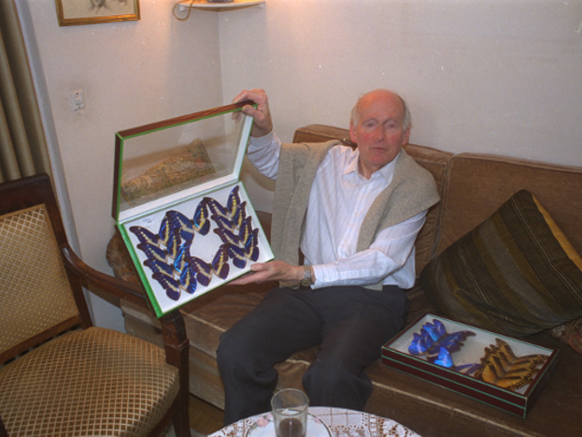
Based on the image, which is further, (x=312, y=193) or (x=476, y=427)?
(x=312, y=193)

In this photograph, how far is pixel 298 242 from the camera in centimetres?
200

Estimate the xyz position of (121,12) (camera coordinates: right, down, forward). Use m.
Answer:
(-0.70, -0.85, 2.20)

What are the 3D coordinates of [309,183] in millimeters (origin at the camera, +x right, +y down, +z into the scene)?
(70, -130, 1999)

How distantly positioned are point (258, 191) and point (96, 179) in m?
0.86

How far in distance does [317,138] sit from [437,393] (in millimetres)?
1184

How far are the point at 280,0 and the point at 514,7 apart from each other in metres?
1.06

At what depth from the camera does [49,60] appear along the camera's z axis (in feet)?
6.55

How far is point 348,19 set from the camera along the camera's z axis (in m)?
2.30

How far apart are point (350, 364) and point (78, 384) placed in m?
0.81

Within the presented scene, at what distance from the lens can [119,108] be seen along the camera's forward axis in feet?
7.52

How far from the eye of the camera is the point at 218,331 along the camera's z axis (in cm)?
189

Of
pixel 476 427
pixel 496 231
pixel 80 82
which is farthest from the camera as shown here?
pixel 80 82

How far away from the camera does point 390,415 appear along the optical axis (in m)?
1.59

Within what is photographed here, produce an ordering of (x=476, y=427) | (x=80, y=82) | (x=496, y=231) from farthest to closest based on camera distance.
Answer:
1. (x=80, y=82)
2. (x=496, y=231)
3. (x=476, y=427)

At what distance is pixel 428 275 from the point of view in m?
2.01

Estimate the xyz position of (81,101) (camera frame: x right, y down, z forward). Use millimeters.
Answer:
(-841, -469, 2134)

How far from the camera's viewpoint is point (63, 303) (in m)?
1.81

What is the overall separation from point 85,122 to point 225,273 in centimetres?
106

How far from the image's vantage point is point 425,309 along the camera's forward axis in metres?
1.98

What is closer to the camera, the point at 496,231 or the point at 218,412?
the point at 496,231

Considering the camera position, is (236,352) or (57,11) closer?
(236,352)

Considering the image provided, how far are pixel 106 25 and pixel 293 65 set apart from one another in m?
0.86
